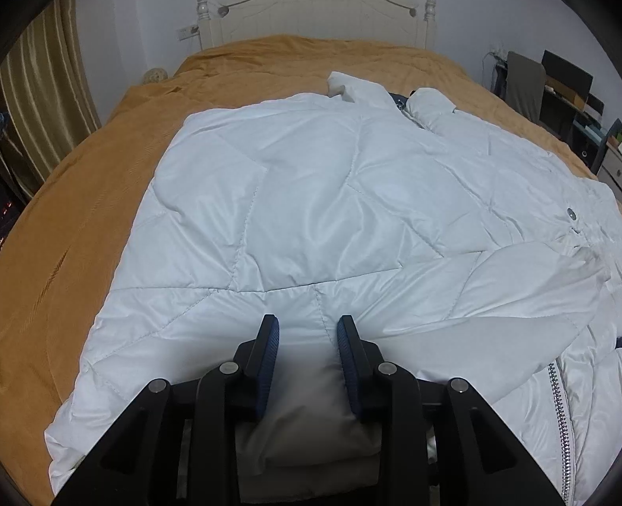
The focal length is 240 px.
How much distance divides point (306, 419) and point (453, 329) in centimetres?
9.2

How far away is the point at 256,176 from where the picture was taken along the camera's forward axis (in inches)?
6.24

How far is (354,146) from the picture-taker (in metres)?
0.193

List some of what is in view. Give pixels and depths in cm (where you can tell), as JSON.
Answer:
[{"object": "orange bedspread", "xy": [76, 231]}, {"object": "zipper", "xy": [557, 390]}, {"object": "large white quilted puffer jacket", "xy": [312, 200], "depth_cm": 14.7}, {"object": "white headboard", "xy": [312, 18]}]

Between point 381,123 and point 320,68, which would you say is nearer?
point 381,123

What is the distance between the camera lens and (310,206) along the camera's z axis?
0.474ft

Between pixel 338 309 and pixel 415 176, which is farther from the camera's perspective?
pixel 415 176

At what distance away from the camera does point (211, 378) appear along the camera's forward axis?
2.68 inches

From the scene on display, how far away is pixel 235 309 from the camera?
120 mm

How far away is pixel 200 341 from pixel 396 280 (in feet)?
0.362

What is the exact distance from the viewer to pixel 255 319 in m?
0.119

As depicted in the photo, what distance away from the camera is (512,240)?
0.150 meters

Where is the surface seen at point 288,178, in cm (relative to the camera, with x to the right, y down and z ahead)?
(-1.5, -5.0, 15.8)

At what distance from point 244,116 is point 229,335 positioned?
0.216 meters

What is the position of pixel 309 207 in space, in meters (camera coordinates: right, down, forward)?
(-0.001, -0.027, 0.144)

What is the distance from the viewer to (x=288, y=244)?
0.443 ft

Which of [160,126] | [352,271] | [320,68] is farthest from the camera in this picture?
[320,68]

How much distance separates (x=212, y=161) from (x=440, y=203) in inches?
6.95
